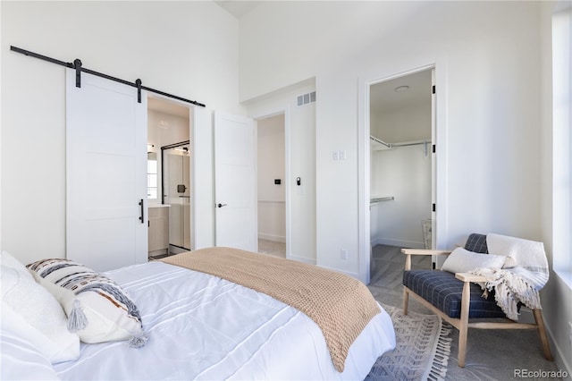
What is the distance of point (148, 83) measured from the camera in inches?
122

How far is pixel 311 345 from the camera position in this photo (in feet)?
3.32

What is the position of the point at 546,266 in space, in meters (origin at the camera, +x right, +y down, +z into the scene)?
(1.74, 0.51, 1.71)

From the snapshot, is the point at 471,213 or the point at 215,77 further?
the point at 215,77

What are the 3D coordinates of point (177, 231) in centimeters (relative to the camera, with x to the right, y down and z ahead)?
(-187, 70, 440)

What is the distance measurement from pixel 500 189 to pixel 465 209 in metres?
0.31

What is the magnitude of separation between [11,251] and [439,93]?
13.3 feet

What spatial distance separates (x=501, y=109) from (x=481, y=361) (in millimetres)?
1968

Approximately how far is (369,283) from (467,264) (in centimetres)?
125

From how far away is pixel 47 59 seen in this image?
2.34 m

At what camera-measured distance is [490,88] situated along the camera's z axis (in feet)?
7.34

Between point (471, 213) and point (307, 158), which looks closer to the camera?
point (471, 213)

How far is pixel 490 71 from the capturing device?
88.1 inches

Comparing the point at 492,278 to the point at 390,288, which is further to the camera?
the point at 390,288

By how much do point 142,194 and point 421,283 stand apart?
9.72 feet

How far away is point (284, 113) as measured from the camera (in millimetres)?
3867

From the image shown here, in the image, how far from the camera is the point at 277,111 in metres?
3.93

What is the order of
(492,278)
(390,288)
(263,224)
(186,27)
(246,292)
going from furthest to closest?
(263,224)
(186,27)
(390,288)
(492,278)
(246,292)

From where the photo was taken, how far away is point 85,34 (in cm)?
259

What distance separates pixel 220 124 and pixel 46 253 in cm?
243

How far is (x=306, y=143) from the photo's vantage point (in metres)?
3.63

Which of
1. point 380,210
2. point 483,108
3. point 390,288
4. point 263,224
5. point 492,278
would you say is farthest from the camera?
point 263,224

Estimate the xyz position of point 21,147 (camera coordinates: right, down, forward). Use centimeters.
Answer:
(-229, -37, 221)
